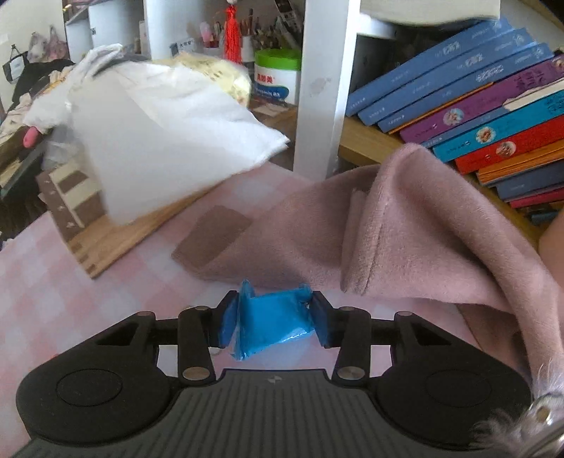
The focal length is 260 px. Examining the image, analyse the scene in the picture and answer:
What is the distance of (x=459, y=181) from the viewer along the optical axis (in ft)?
0.458

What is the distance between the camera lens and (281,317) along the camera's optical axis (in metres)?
0.125

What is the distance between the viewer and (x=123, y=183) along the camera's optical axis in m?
0.088

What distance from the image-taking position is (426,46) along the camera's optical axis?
0.608 feet

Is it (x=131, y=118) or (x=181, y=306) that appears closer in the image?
(x=131, y=118)

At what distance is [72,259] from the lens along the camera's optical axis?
185 millimetres

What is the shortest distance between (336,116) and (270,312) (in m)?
0.173

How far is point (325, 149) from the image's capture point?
0.768 feet

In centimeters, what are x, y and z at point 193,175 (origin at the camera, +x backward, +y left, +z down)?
(-11.2, 3.6, -2.7)

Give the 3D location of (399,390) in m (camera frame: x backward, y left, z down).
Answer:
(-0.048, -0.029, 0.036)

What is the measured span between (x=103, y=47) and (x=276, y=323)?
1.545 feet

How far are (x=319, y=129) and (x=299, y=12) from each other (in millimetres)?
298

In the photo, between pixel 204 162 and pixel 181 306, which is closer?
pixel 204 162

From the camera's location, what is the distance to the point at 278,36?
34.8 centimetres

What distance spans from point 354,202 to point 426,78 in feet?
0.539

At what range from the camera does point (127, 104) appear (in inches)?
3.89

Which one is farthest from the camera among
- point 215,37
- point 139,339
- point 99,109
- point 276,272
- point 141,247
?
point 215,37

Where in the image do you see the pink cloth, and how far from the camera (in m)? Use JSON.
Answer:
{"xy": [405, 226], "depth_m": 0.140}

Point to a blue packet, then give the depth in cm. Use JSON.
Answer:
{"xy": [273, 326], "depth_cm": 12.3}
